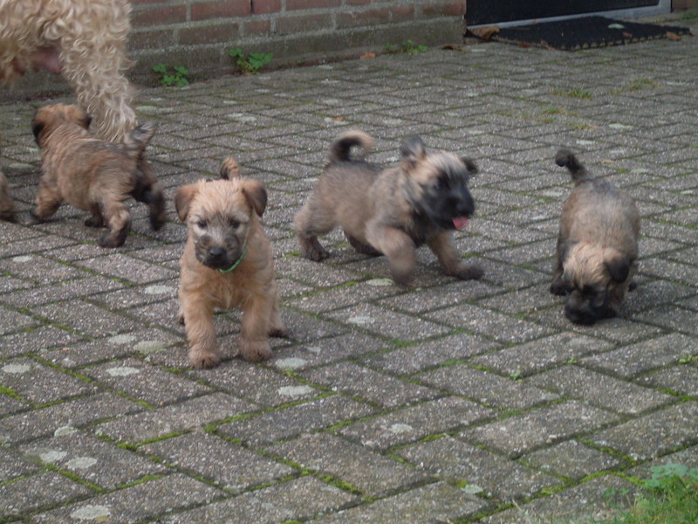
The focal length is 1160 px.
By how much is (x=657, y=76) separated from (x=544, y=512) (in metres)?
8.13

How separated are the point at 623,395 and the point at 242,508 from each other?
159 centimetres

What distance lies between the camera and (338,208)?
5.85m

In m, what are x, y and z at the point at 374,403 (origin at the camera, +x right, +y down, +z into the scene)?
(0.09, 0.52, 4.26)

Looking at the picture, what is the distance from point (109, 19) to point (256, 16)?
3.47 metres

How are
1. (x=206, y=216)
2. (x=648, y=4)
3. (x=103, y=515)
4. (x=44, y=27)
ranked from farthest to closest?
(x=648, y=4) > (x=44, y=27) > (x=206, y=216) > (x=103, y=515)

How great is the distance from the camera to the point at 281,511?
3459 mm

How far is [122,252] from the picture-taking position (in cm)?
614

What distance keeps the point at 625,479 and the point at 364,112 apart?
6.21 m

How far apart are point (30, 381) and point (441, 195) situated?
80.9 inches

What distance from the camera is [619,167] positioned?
763 cm

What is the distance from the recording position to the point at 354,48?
11.9m

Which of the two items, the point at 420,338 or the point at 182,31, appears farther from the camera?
the point at 182,31

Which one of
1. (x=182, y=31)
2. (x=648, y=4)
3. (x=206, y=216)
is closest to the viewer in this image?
(x=206, y=216)

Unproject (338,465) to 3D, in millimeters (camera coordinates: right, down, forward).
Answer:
(-35, 660, 3760)

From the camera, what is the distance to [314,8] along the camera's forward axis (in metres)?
11.4

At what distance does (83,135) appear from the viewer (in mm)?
6559

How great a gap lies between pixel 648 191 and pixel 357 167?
2073 mm

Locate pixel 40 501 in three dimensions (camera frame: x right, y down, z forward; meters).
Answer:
(-0.94, 0.73, 3.53)

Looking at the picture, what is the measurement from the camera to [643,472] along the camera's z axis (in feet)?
12.0

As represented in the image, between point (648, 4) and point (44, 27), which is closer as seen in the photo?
point (44, 27)

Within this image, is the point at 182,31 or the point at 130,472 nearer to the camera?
the point at 130,472

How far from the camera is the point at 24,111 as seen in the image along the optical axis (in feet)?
31.1
